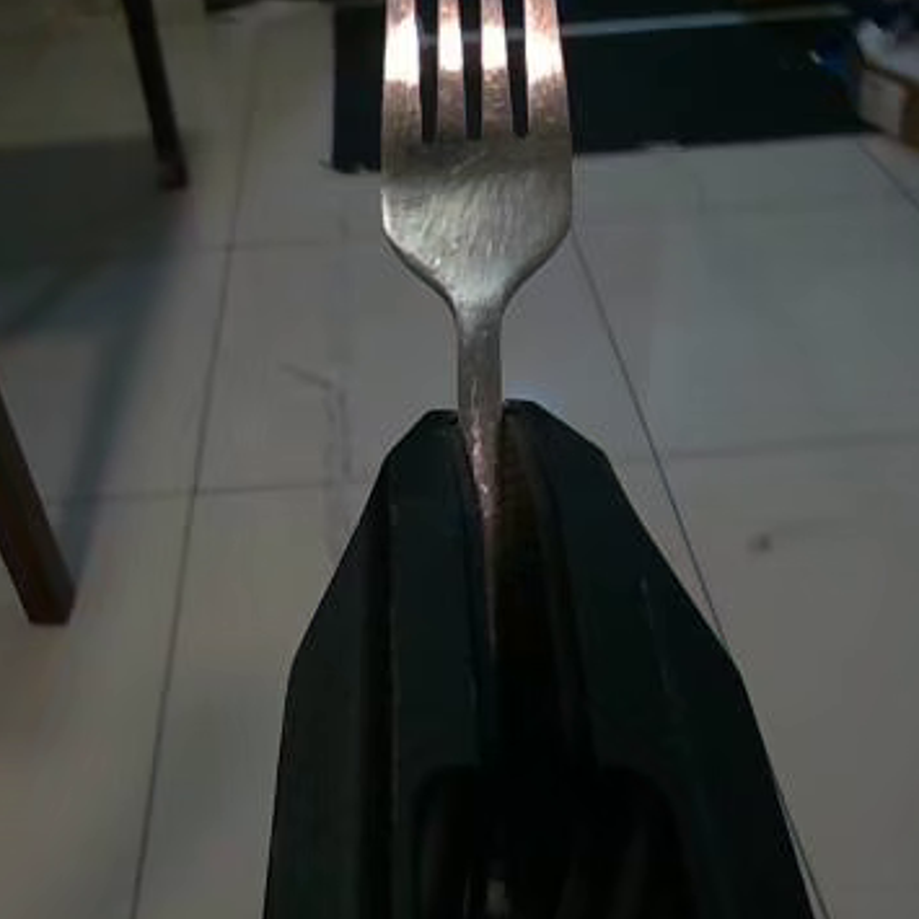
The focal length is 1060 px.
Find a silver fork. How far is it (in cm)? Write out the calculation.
Pixel: (477, 208)
Edge pixels: (392, 242), (557, 242)
Apparent size = 557 - 392 = 165 px
True size ≈ 2.0 cm
Distance from the camera = focal length * true size / apparent size = 1060 * 2.0 / 165 = 12.8 cm
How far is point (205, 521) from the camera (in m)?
1.179
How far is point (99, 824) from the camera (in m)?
0.906
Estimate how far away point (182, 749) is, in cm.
95.6
